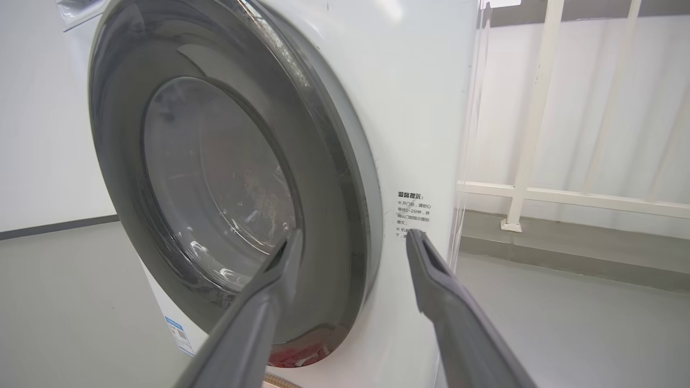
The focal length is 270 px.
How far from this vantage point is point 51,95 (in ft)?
3.376

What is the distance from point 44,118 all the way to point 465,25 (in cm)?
158.3

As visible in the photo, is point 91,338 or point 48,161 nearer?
point 91,338

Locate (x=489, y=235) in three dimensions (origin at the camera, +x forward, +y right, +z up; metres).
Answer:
(0.898, 0.503, -0.147)

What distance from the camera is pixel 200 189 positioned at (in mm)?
417

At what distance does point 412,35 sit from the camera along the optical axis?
17.6cm

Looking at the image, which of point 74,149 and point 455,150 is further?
point 74,149

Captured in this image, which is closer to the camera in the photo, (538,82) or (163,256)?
(163,256)

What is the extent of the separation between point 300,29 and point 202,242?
0.359 m

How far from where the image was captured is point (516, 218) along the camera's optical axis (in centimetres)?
90.0

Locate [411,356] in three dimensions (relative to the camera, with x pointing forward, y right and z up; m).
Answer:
(0.278, 0.074, -0.175)

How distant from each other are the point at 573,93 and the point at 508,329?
723 millimetres

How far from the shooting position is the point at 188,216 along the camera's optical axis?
423 mm

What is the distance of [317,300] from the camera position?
263mm

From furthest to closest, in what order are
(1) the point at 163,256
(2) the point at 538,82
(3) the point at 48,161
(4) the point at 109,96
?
(3) the point at 48,161 → (2) the point at 538,82 → (1) the point at 163,256 → (4) the point at 109,96

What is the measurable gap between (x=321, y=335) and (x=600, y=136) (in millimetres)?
1017

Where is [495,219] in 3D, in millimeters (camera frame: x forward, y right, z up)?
(976, 567, -102)

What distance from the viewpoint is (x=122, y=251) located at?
1.036 m

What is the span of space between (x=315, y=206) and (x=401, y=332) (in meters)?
0.165

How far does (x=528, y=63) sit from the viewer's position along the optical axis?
2.589ft

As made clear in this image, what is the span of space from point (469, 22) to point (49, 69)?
5.137 ft

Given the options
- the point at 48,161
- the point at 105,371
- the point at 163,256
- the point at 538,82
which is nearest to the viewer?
the point at 163,256

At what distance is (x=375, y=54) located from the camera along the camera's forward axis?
191 millimetres
